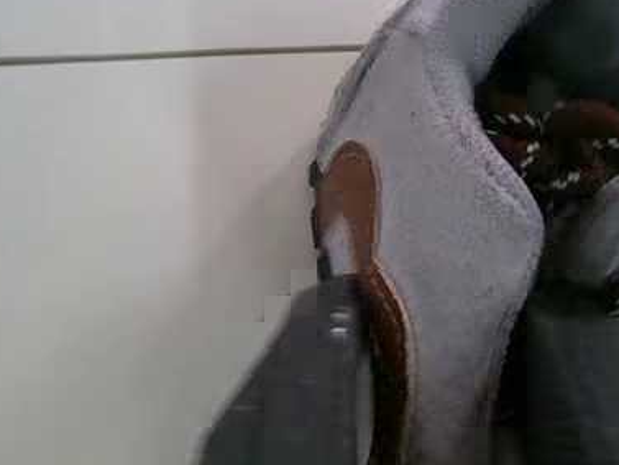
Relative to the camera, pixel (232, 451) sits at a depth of 6 centimeters.
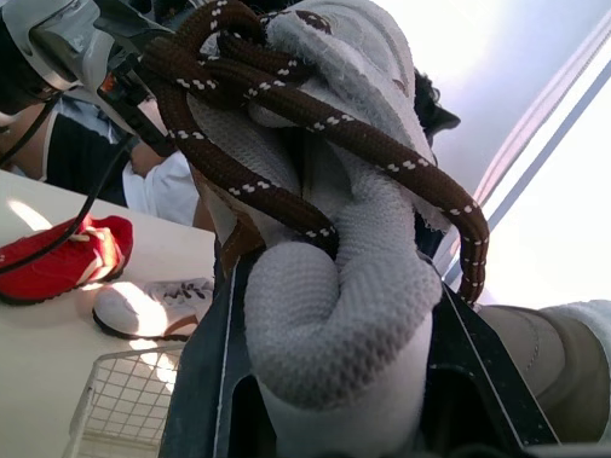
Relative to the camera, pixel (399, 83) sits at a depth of 10 centimeters.
